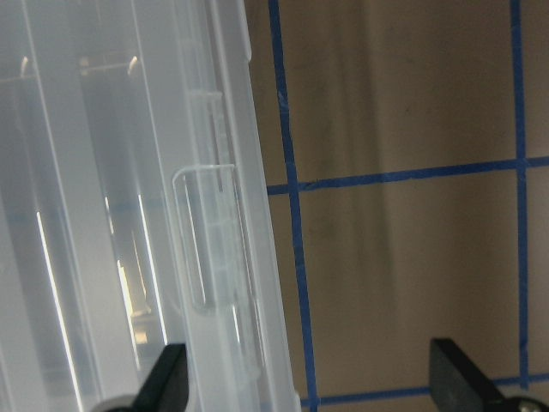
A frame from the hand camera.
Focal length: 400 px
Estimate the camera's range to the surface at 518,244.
Close to 16.7 inches.
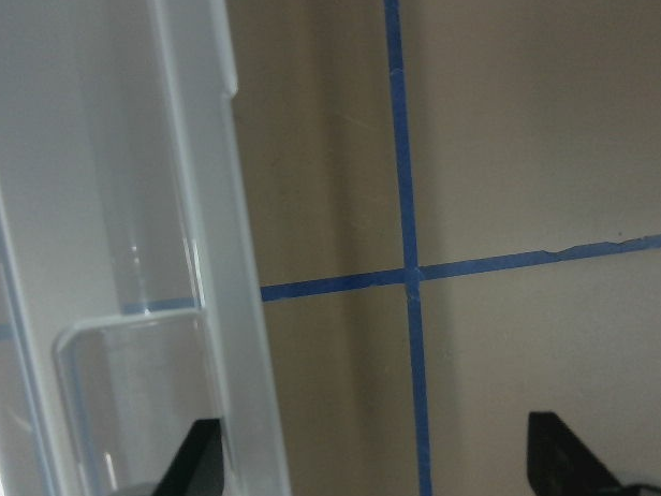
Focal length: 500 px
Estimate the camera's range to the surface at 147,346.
Close to 12.4 inches.
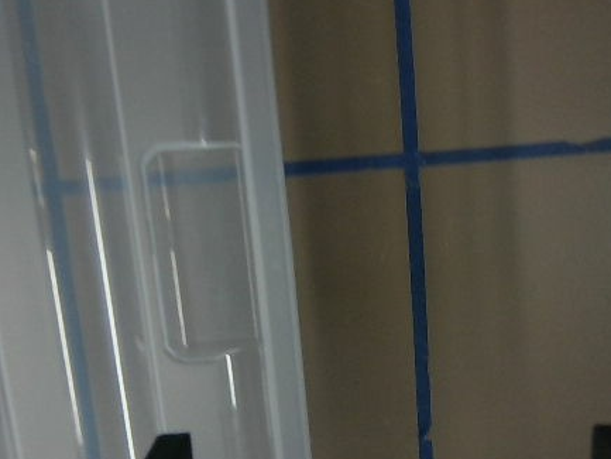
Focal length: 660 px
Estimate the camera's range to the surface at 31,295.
Close to 18.1 inches.
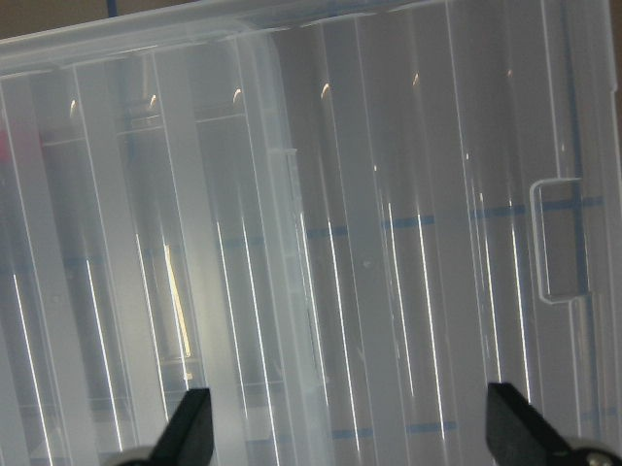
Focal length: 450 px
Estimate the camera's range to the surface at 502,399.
Close to 5.2 inches.
